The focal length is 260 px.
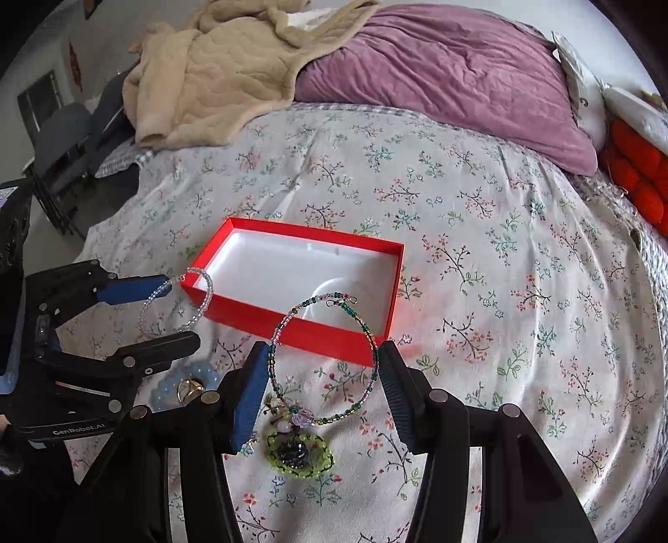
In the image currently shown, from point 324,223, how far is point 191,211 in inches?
8.72

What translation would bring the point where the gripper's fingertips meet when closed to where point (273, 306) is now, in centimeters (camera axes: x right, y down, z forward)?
(-4.6, -1.6, 8.3)

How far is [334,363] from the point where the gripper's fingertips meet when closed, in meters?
0.092

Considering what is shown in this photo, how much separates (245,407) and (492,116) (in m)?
0.654

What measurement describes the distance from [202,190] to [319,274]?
11.77 inches

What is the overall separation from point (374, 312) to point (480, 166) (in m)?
0.310

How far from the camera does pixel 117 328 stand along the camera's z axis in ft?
0.789

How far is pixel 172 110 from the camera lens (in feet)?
1.746

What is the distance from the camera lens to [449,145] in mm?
346

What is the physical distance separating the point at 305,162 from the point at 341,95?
311 mm

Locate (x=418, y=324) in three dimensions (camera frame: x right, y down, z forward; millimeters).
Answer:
(86, 39, 226)

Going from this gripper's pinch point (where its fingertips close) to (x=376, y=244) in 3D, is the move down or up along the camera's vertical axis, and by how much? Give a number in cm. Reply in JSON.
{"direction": "up", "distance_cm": 7.0}

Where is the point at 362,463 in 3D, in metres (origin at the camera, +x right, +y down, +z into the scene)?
(0.027, 0.137, 0.158)

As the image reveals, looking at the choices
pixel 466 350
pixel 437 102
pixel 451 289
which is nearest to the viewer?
pixel 466 350

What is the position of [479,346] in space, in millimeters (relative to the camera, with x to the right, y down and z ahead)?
(140, 59, 199)

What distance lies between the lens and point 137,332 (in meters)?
0.237

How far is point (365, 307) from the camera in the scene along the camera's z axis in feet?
0.668

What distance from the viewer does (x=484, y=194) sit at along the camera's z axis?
0.302m

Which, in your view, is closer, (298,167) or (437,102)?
(298,167)

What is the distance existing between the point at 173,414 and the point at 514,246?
35.5 centimetres

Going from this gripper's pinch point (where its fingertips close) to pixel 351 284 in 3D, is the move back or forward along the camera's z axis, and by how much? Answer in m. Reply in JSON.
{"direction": "forward", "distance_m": 0.091}

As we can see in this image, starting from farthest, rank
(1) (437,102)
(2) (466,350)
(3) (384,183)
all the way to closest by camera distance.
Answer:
1. (1) (437,102)
2. (3) (384,183)
3. (2) (466,350)

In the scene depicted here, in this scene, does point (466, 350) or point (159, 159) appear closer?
point (466, 350)

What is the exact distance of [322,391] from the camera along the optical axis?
0.198m

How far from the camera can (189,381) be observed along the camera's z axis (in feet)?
0.657

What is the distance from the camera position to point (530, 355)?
18.3cm

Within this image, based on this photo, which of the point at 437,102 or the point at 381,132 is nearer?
the point at 381,132
